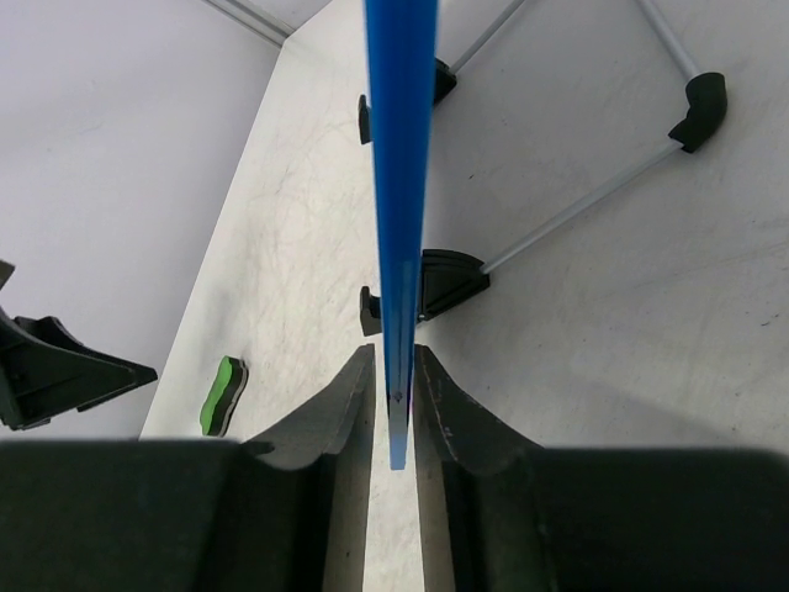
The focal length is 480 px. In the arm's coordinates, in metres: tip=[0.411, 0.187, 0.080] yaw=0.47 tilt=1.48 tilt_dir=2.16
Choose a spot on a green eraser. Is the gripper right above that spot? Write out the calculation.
Green eraser: at (228, 385)
Spot straight below the gripper: (527, 402)
Gap right in the image ≈ -0.308 m
Gap up in the image ≈ 0.097 m
Image right, in the arm's axes = (cos(yaw), sin(yaw)) = (cos(0.47), sin(0.47)) = (0.892, 0.453)
Image up, in the arm's axes = (-sin(yaw), cos(yaw)) = (-0.453, 0.892)
Move = gap right * image right + gap up * image up = -0.308 * (0.892, 0.453) + 0.097 * (-0.453, 0.892) = (-0.319, -0.053) m
New position = tip + move = (0.411, 0.187) + (-0.319, -0.053) = (0.092, 0.134) m
Distance to move = sqrt((-0.319)^2 + (-0.053)^2) = 0.323 m
Lined up (within 0.02 m)? 0.323 >= 0.02, so no
